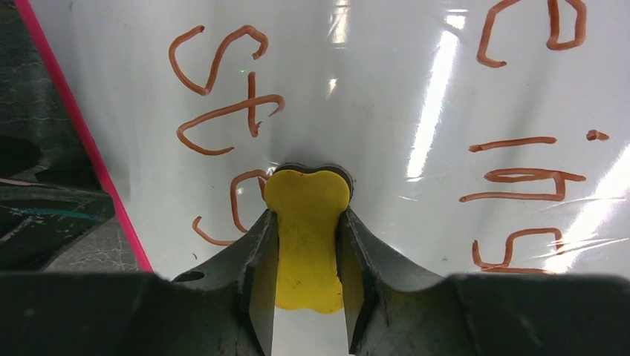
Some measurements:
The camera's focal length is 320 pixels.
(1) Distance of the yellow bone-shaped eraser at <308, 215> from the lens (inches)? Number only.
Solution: 5
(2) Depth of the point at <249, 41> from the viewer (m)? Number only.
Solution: 0.13
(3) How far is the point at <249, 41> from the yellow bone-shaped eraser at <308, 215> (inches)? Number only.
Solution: 3
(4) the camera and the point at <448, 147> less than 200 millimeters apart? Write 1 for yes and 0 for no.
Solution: 1
